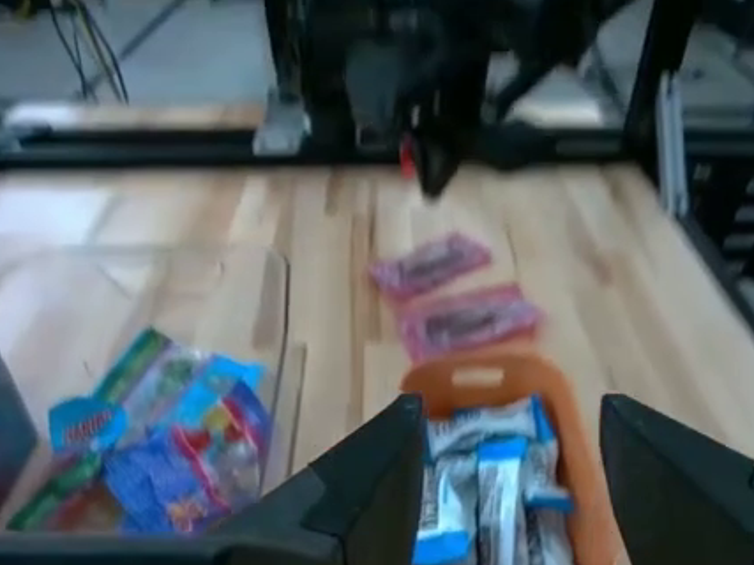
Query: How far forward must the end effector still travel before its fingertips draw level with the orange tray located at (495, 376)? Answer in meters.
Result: 0.238m.
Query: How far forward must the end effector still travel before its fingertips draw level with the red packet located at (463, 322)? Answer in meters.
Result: 0.336m.
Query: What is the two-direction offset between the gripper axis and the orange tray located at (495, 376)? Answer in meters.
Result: Right: 0.010m and down: 0.107m.
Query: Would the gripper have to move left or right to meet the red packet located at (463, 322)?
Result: Left.
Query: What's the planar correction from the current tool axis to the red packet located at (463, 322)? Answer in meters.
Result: Left: 0.010m and down: 0.105m.
